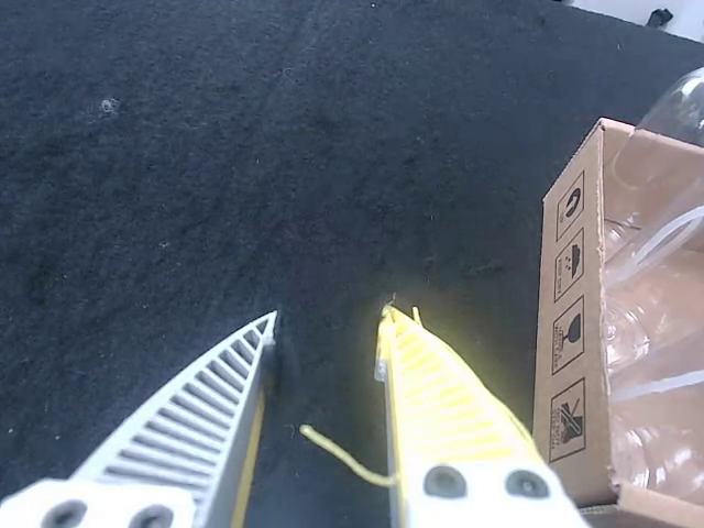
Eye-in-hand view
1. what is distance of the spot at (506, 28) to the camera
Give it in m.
0.311
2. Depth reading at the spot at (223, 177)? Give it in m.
0.218
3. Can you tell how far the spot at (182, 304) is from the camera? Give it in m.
0.180
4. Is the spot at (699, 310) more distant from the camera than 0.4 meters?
No
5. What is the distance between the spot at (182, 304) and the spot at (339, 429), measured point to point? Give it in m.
0.072
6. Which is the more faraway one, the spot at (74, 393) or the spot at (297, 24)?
spot at (297, 24)
